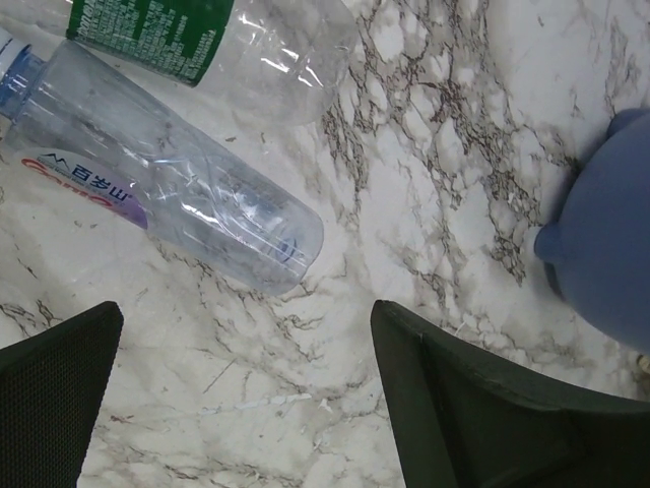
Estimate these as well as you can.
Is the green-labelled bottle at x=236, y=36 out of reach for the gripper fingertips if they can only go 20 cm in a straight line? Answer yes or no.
No.
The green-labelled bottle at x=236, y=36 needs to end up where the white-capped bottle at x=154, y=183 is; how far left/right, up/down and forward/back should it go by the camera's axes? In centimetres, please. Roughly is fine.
left 3, down 8, back 3
